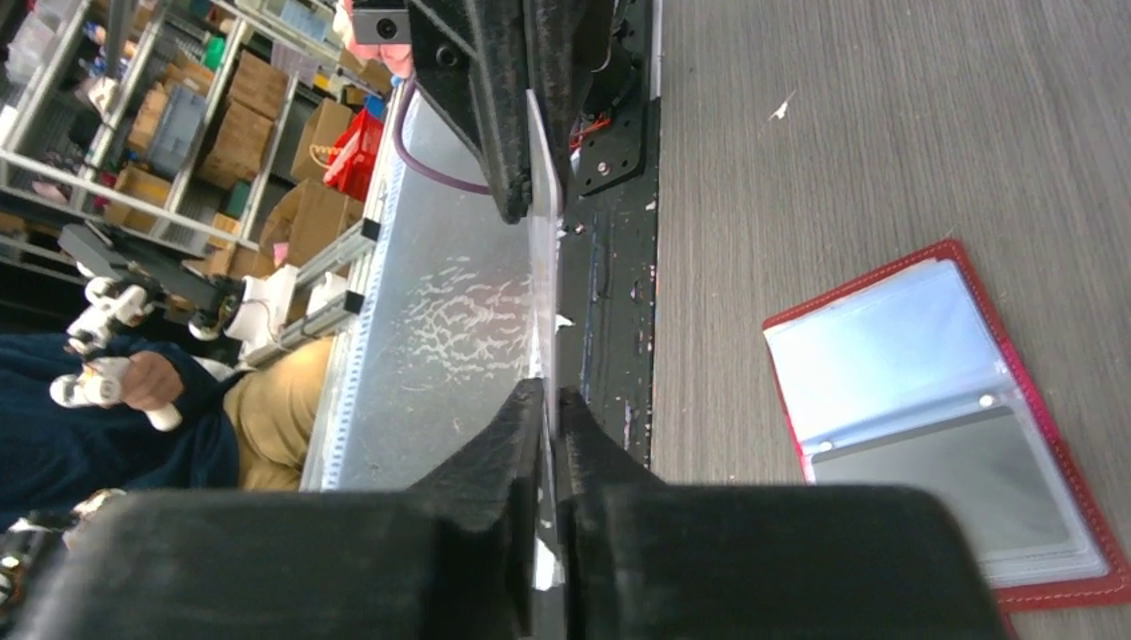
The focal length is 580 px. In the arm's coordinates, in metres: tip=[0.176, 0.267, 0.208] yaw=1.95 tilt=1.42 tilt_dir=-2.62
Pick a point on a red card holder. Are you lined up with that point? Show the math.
Red card holder: pixel (1104, 590)
Going straight down, the gripper lands at: (836, 501)
Gap right in the image ~ 0.085 m
Gap up in the image ~ -0.043 m
Image right, in the arm's axes = (cos(yaw), sin(yaw)) = (cos(1.95), sin(1.95)) = (-0.370, 0.929)
Image up, in the arm's axes = (-sin(yaw), cos(yaw)) = (-0.929, -0.370)
Move = gap right * image right + gap up * image up = 0.085 * (-0.370, 0.929) + (-0.043) * (-0.929, -0.370) = (0.008, 0.095) m
Goal = tip + move = (0.176, 0.267) + (0.008, 0.095) = (0.184, 0.362) m
Length of the move = sqrt(0.008**2 + 0.095**2) = 0.095 m
Lined up (within 0.02 m)? 0.095 >= 0.02, so no
